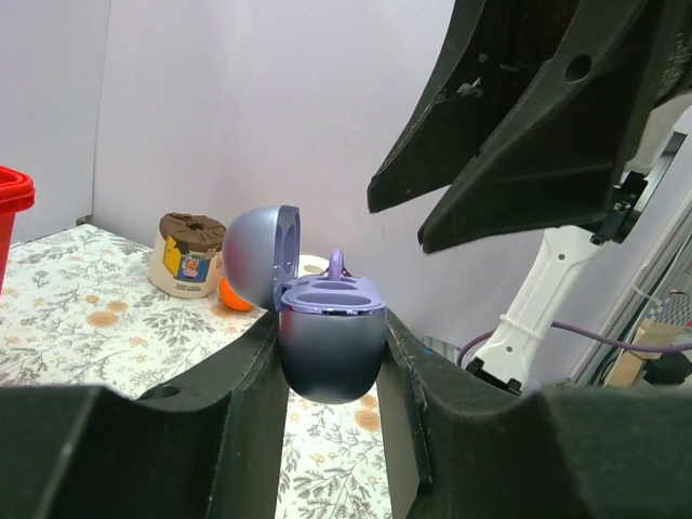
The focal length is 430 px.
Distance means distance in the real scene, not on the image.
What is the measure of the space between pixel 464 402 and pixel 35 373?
56.5cm

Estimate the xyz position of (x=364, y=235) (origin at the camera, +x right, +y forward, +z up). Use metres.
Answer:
(0.051, 0.795, 0.053)

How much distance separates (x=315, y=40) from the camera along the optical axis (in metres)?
0.701

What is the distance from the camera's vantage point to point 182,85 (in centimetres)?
77.1

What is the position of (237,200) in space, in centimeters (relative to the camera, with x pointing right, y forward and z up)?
(-19.4, 82.2, 12.2)

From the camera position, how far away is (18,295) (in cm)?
59.9

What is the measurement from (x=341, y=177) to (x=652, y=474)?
2.487 ft

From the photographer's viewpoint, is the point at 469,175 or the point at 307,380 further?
the point at 469,175

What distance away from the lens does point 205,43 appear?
2.421 ft

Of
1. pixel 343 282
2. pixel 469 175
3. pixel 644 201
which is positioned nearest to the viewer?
pixel 343 282

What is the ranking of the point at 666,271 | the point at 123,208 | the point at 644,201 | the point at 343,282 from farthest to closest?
1. the point at 123,208
2. the point at 666,271
3. the point at 644,201
4. the point at 343,282

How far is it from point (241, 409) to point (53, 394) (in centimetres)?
4.1

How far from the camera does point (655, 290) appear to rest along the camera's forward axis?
68.8cm

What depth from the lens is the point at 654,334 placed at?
946 millimetres

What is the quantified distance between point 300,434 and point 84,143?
69.0 cm

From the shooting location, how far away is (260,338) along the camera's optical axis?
107mm

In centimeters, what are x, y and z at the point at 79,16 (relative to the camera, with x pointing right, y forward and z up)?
(-43.0, 69.8, 41.1)

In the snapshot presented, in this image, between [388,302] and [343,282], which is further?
[388,302]

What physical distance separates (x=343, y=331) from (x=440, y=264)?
2.351ft

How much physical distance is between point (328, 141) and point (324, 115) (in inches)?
1.74

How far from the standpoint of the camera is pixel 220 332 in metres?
0.666

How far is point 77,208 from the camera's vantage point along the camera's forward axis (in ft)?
2.806
